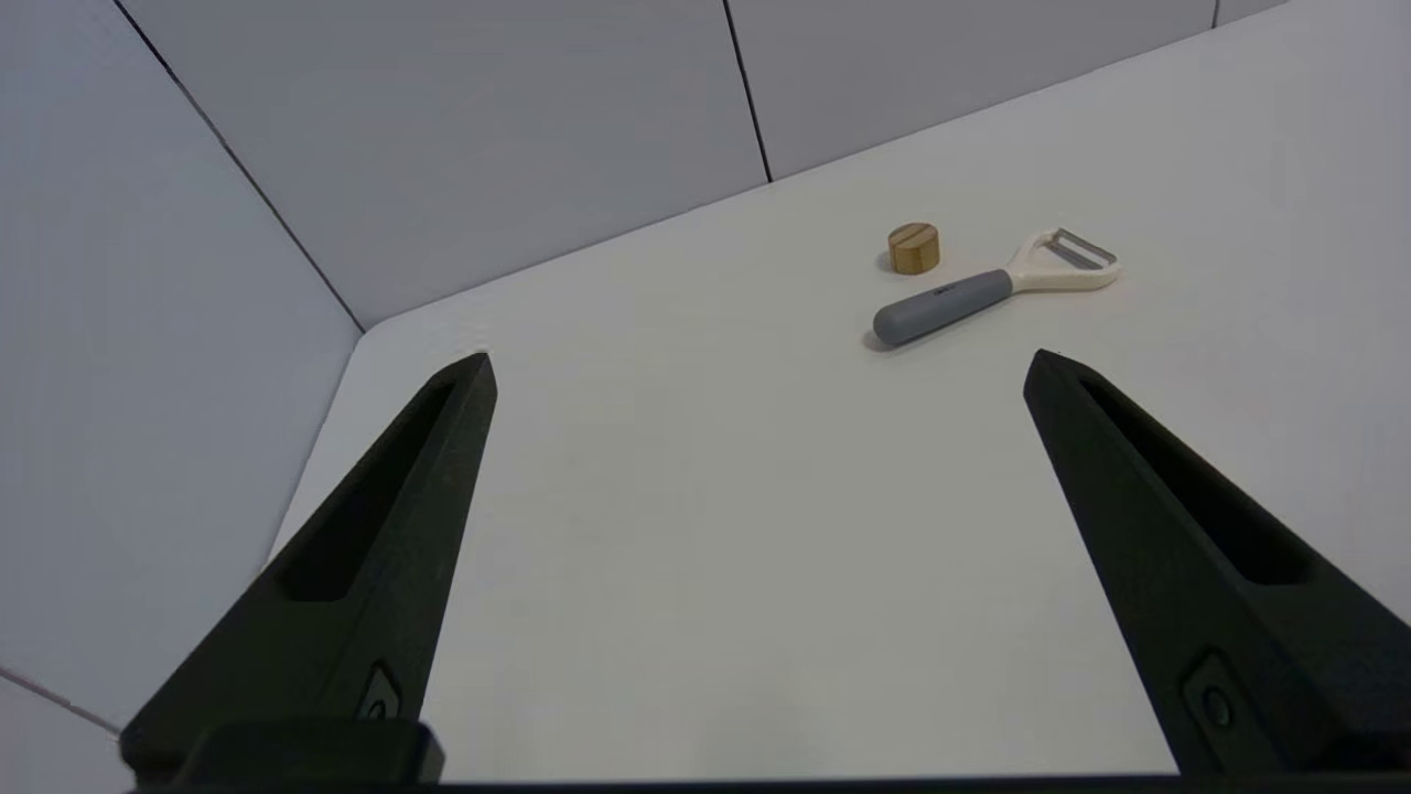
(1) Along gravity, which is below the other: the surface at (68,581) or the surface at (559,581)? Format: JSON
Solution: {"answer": "surface at (559,581)"}
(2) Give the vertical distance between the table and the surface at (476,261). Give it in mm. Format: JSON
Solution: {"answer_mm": 23}
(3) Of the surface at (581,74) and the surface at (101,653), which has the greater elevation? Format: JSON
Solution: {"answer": "surface at (581,74)"}
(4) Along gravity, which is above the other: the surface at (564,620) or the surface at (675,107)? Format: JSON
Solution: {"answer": "surface at (675,107)"}
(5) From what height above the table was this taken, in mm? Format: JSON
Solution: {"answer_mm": 280}
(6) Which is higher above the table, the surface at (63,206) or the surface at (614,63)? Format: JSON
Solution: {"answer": "surface at (63,206)"}
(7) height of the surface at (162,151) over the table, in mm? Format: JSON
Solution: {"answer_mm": 204}
